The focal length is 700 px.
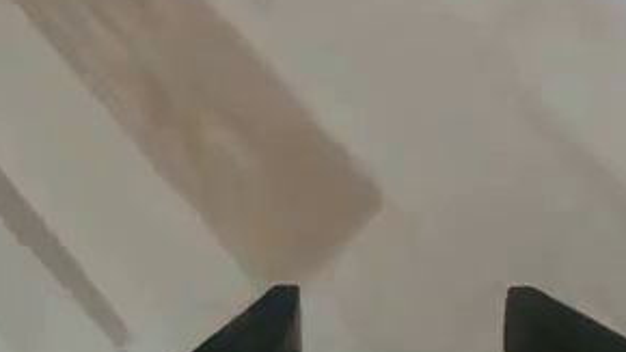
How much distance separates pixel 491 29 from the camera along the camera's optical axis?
0.577 ft

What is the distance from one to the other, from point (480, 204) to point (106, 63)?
0.120 m

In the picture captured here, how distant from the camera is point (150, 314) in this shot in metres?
0.218

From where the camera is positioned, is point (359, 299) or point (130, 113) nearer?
point (359, 299)

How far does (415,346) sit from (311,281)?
3.4 centimetres

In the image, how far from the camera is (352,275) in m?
0.193

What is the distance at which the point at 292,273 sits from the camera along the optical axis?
20.0cm

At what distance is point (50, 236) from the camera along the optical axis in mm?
230

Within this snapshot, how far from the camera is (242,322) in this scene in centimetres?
9.2

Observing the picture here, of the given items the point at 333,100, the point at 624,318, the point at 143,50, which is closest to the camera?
the point at 624,318

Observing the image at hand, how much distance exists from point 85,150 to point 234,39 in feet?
0.201

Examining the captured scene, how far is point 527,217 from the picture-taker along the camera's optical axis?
176 millimetres

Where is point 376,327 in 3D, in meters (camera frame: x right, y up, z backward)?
(0.018, -0.042, -0.192)

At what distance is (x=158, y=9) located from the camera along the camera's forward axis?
8.25 inches

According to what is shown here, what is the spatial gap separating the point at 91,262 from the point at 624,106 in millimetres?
163

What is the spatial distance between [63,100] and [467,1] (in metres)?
0.128

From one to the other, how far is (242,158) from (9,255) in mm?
93

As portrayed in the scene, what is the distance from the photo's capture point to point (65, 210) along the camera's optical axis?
227 millimetres

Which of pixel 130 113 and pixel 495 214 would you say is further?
pixel 130 113

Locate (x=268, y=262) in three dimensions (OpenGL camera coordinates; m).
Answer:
(-0.013, -0.025, -0.202)

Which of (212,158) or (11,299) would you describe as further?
(11,299)

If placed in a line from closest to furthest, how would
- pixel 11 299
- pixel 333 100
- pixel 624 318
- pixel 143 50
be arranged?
pixel 624 318, pixel 333 100, pixel 143 50, pixel 11 299

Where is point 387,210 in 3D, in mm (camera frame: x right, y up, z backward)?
(20, -9, -189)
